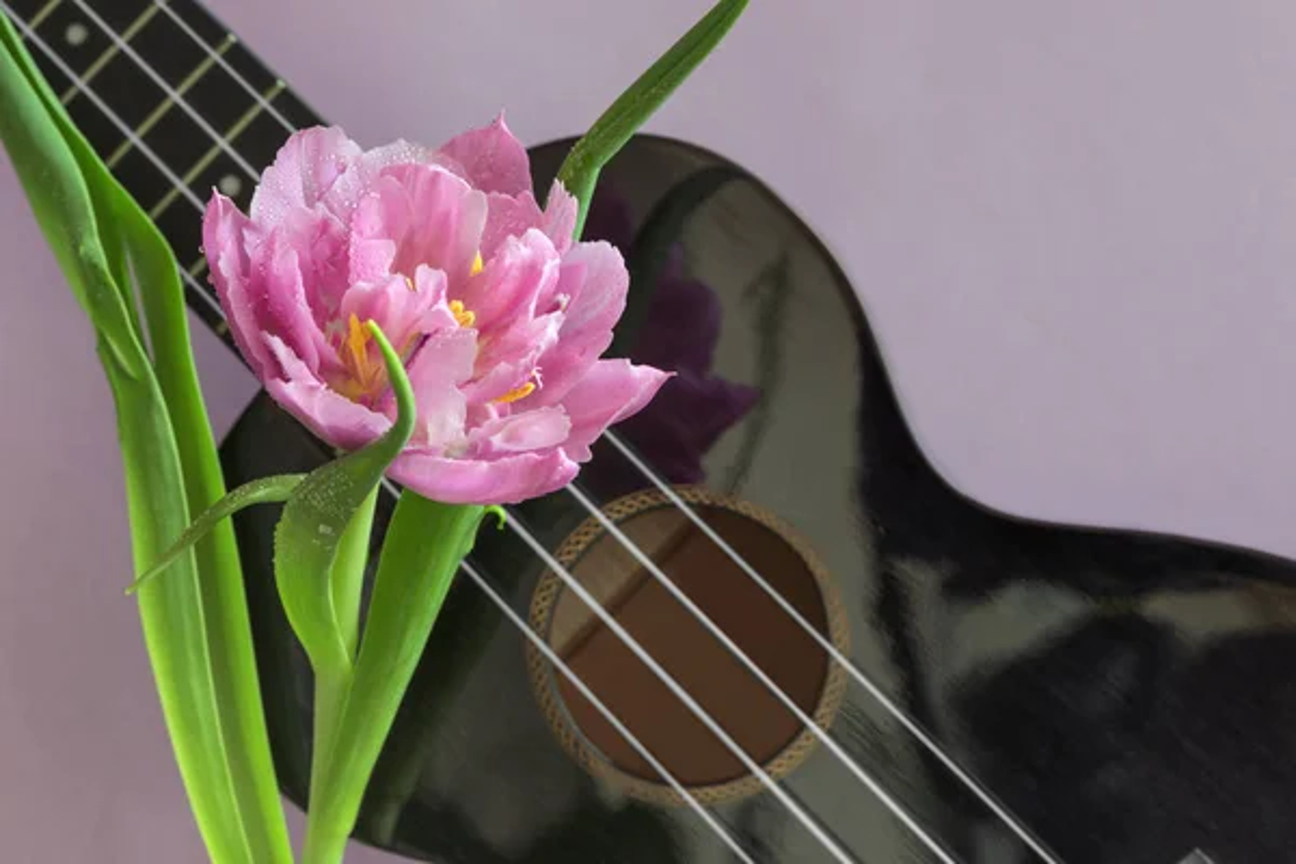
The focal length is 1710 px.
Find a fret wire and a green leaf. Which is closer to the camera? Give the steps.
Fret wire: pixel (217, 147), depth ≈ 38.7 cm
Green leaf: pixel (331, 521), depth ≈ 25.8 cm
Comparison: 25.8 < 38.7
Closer: green leaf
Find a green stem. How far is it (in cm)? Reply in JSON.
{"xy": [340, 677], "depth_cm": 30.4}
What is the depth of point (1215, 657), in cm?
39.2
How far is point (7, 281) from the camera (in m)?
0.46
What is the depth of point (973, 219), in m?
0.50
